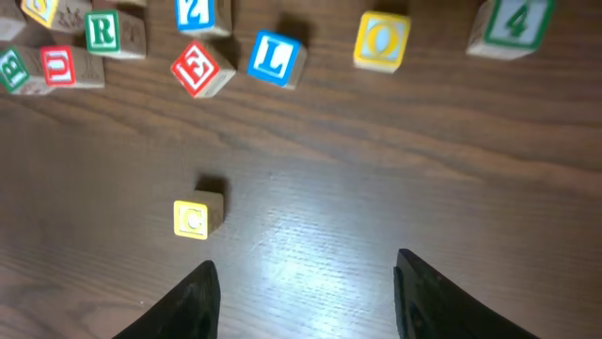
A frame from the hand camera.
[request] Would the cube near [116, 36] be cut away before the middle if you cropped the photo bit by bit from its right side?
[reply] no
[request] Were the cube near [116, 36] moved across to the gripper's other side, would it appear right of the gripper in the image?
[reply] yes
[request] With the camera's rightward direction counted as positive, is the sideways correction the gripper needs to line up with the wooden block near [203, 71] negative or positive?
[reply] negative
